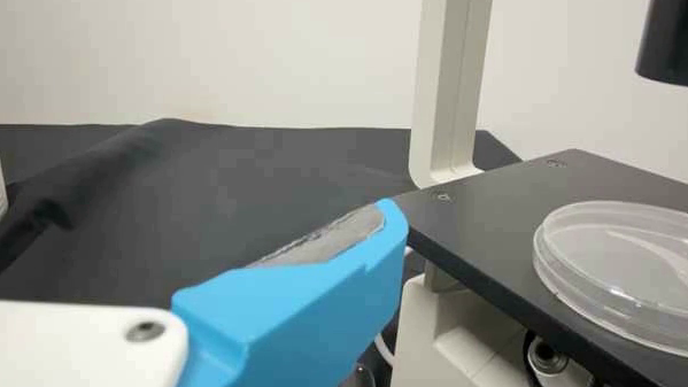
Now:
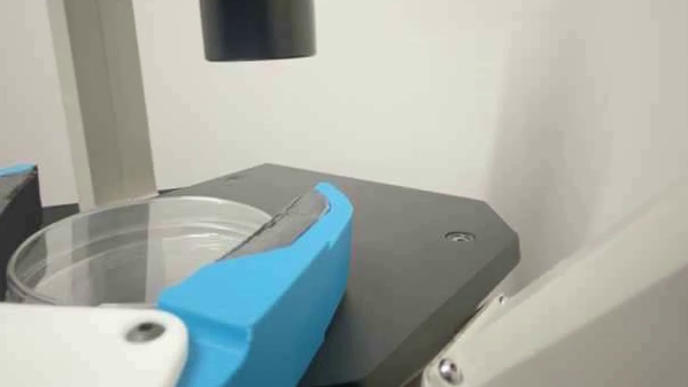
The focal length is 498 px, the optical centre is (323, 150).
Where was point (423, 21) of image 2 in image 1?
hidden
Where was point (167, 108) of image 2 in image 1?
[383, 92]
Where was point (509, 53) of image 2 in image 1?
out of view
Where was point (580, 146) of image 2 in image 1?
out of view
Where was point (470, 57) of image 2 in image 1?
out of view
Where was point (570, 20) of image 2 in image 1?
out of view
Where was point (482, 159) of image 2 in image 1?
out of view
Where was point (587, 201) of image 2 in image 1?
out of view
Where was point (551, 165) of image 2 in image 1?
out of view
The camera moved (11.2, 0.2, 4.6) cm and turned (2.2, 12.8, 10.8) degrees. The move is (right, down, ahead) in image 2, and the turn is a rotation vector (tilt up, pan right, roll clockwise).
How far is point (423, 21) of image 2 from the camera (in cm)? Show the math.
In image 1: hidden, so can't triangulate
Depth ≈ 54.0 cm
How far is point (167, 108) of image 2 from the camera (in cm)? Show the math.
In image 1: (383, 92)
Lens distortion: small
Corrected for the turn = (383, 92) rotated by (-2.2, -12.8, -10.8) degrees = (262, 112)
Parallax in x = 262 - 167 = 95 px
Pixels from centre = 262 - 323 = -61 px
Depth = (focal length * move right - pixels from centre * move ahead) / parallax = (498 * 11.2 - (-61) * 4.6) / 95 = (5577.6 - (-280.6)) / 95 = 5858.2 / 95 = 61.7 cm
